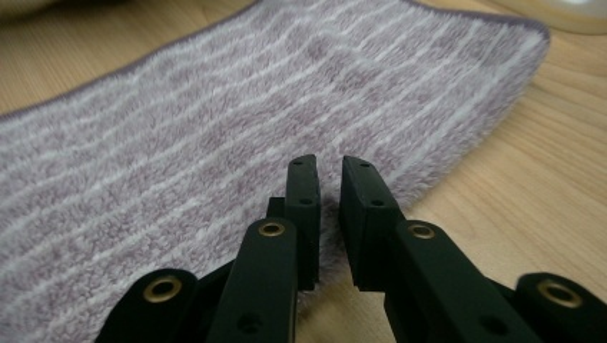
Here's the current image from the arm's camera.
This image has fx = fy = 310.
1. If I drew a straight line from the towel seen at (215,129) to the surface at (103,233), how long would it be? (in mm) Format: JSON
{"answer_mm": 59}
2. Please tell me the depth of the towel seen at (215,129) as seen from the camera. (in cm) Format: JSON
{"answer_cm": 13.5}
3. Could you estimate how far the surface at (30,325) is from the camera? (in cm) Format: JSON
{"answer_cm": 8.5}
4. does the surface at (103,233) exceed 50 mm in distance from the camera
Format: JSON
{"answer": true}
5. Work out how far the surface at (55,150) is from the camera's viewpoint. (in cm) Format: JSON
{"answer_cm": 14.2}
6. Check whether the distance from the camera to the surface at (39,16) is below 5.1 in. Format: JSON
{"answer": false}
